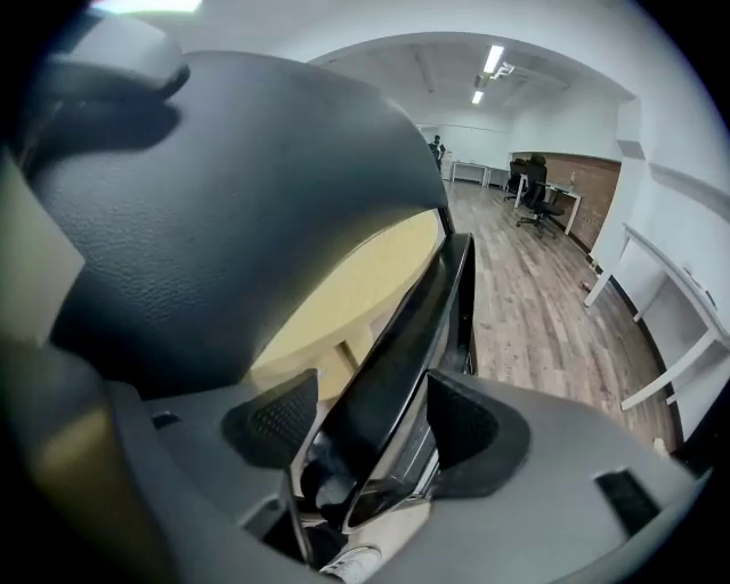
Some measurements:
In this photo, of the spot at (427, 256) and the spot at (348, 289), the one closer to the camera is the spot at (348, 289).
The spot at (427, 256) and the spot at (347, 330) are 4 inches apart.
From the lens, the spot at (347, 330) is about 5 inches away.
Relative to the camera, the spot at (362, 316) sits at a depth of 5 inches.
